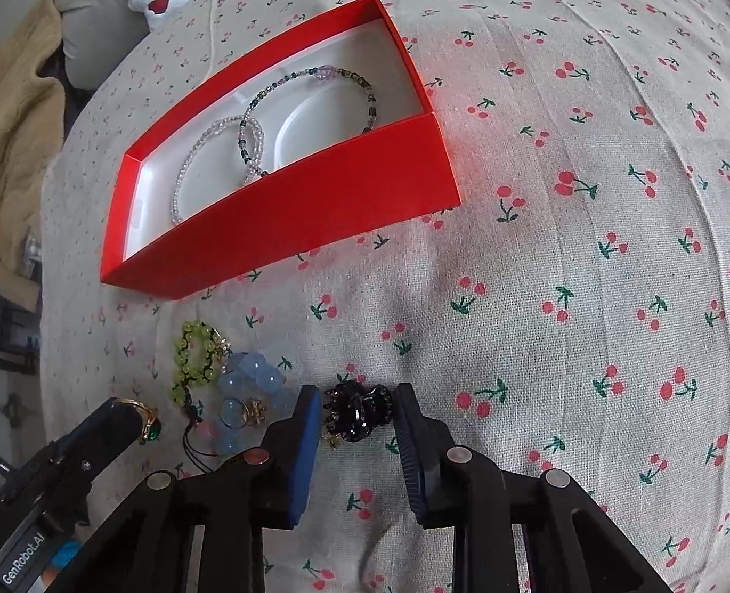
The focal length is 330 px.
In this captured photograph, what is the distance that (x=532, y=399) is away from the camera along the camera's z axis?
0.097 metres

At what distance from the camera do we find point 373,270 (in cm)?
13.2

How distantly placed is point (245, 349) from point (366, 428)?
7.4 centimetres

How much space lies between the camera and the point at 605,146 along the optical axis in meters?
0.102

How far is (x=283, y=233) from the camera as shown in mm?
130

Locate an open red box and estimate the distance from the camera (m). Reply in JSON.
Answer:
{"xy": [302, 212], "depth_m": 0.118}

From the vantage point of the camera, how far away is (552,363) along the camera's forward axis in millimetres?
97

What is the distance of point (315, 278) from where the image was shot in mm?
142

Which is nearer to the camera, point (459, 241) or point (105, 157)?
point (459, 241)

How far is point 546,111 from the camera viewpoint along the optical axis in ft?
0.382

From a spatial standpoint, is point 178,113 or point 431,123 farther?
point 178,113

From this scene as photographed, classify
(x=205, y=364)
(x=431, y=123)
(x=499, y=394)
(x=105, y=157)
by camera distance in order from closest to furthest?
1. (x=431, y=123)
2. (x=499, y=394)
3. (x=205, y=364)
4. (x=105, y=157)

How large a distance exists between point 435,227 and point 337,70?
8.4 centimetres

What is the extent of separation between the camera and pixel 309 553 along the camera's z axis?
0.367 feet

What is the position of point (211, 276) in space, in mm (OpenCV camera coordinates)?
(-81, -11, 159)

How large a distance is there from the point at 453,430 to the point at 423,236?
7.5 cm

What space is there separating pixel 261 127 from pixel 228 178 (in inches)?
1.14

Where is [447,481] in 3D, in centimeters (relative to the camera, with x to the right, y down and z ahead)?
(2.1, 4.6, 7.0)
